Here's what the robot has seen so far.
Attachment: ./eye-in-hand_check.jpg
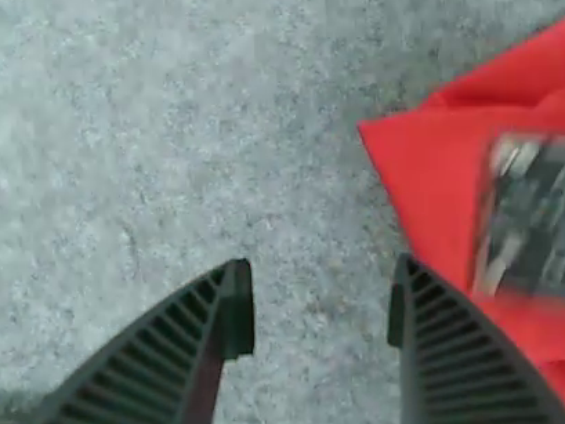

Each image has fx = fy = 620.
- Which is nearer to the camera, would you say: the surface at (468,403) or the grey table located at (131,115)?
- The surface at (468,403).
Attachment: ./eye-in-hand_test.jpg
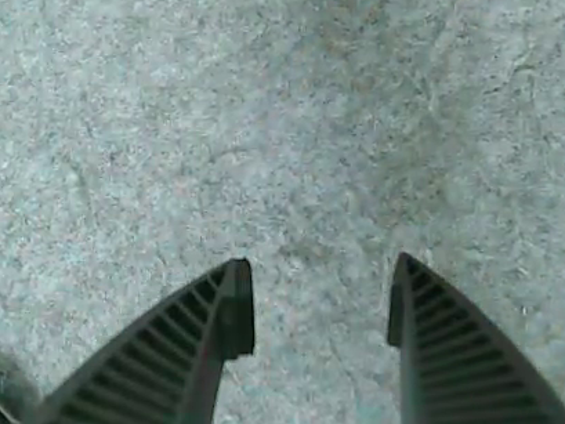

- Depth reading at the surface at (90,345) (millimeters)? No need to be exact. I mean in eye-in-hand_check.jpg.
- About 345 mm.
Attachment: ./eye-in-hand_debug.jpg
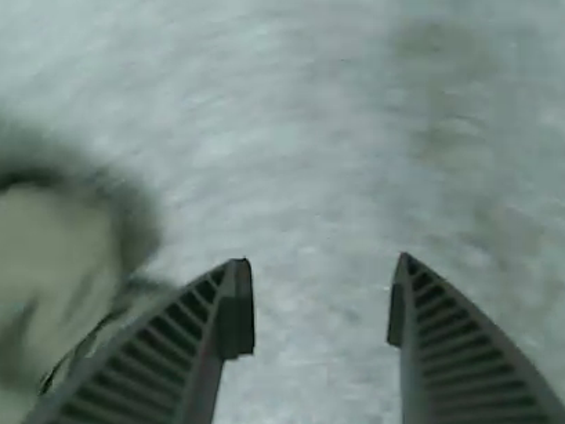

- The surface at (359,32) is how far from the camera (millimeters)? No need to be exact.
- About 285 mm.
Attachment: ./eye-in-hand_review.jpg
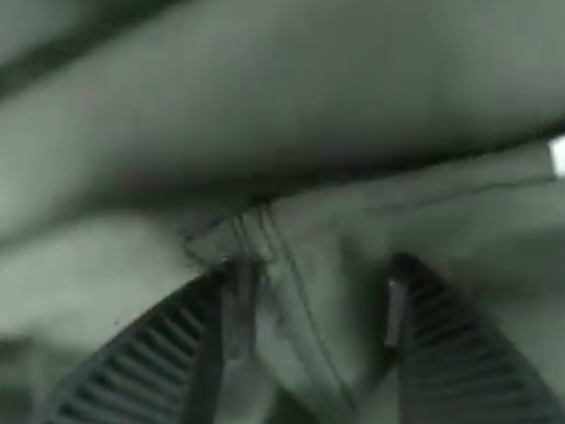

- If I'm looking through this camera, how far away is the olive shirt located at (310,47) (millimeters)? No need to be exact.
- About 110 mm.
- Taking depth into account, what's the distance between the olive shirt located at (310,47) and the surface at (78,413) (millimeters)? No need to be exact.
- About 69 mm.
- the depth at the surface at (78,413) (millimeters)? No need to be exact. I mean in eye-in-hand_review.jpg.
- About 90 mm.
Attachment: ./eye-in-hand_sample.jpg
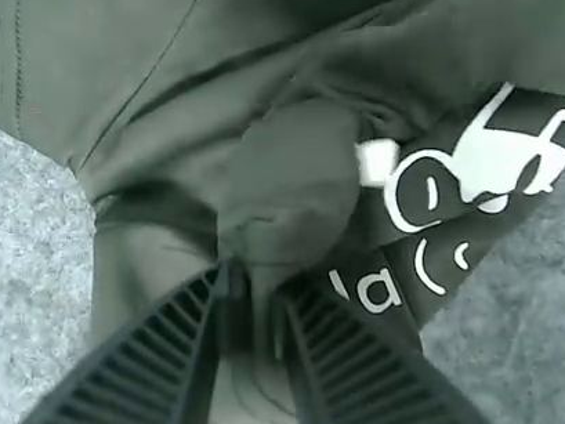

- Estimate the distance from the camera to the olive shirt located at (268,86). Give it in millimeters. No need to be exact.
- About 197 mm.
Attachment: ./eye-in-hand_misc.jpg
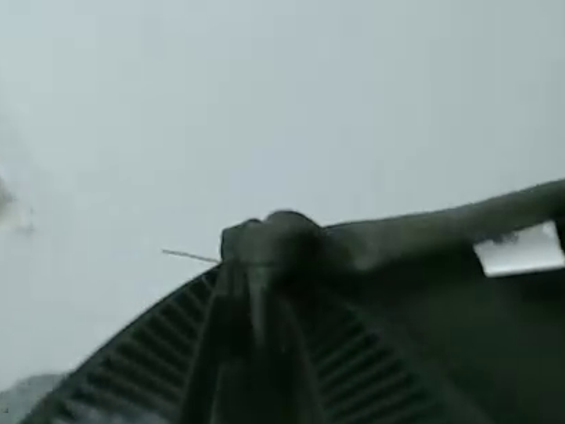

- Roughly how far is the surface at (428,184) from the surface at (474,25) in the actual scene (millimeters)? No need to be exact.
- About 154 mm.
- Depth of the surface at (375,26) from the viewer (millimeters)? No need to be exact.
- About 542 mm.
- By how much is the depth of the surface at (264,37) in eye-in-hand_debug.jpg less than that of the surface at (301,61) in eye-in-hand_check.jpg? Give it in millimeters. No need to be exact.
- 60 mm.
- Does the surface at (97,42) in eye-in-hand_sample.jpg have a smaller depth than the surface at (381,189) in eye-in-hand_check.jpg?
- Yes.
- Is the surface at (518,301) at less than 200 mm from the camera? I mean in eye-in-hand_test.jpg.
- No.
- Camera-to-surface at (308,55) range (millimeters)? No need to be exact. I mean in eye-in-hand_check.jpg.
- About 349 mm.
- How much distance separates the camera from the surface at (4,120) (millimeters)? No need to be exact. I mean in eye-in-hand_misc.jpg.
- About 582 mm.
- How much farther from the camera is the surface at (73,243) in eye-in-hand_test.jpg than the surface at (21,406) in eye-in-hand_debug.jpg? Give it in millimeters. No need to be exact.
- 42 mm.
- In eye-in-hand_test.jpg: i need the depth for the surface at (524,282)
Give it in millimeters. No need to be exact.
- About 277 mm.
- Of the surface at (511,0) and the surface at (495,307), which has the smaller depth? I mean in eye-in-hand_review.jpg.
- The surface at (511,0).
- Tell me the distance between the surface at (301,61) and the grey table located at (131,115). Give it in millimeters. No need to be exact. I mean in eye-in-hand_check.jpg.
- About 104 mm.
